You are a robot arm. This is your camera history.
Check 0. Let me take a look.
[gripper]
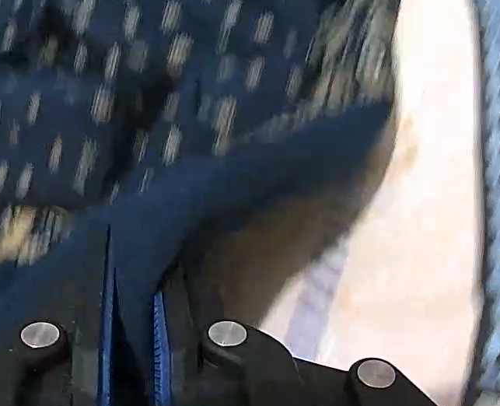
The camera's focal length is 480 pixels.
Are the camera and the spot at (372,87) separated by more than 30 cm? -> no
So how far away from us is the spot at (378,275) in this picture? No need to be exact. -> 17 cm
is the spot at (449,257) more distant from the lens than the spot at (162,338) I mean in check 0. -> yes
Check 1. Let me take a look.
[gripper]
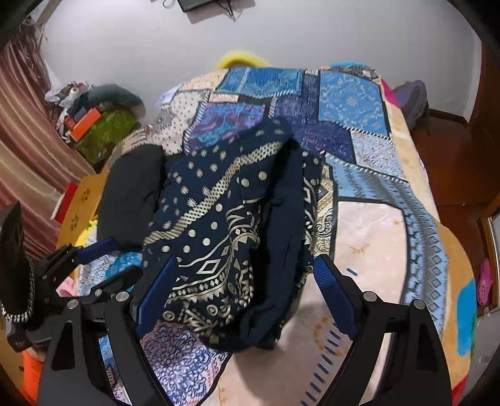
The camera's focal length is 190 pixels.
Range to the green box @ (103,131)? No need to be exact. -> 106 cm
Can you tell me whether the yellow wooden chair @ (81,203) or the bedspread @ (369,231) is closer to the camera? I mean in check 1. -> the bedspread
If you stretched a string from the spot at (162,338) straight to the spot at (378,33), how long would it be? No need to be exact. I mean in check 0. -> 21 cm
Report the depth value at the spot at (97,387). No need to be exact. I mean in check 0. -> 7 cm
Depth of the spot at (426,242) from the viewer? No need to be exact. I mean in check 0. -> 18 cm
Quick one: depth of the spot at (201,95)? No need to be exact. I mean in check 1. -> 48 cm
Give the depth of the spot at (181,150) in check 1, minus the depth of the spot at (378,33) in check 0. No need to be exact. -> 21 cm
